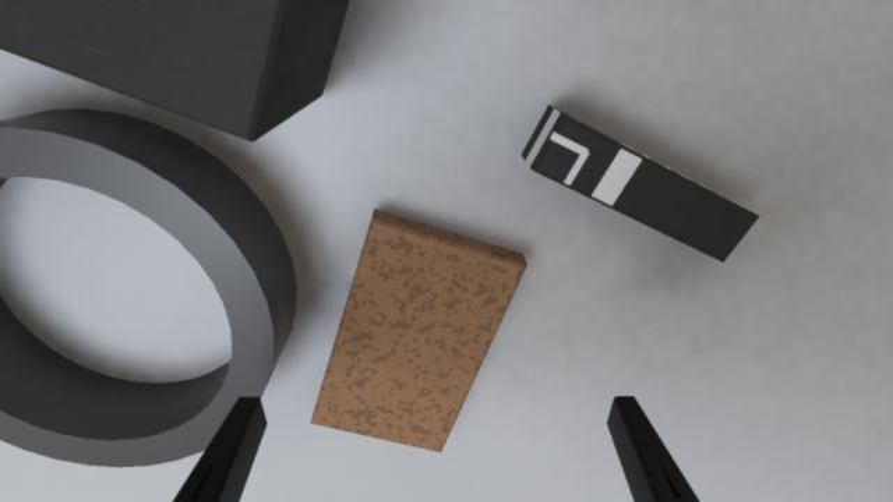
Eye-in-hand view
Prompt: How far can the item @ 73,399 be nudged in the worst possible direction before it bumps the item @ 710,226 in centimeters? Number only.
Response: 7.0

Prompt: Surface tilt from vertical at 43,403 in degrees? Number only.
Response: 0

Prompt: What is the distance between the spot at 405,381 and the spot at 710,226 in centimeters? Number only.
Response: 9.6

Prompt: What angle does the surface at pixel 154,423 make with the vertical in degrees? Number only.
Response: 0

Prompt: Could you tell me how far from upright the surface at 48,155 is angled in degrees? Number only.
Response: 90

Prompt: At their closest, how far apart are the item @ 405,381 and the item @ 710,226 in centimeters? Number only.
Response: 2.5

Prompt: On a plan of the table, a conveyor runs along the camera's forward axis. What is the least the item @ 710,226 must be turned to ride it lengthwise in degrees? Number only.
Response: 60

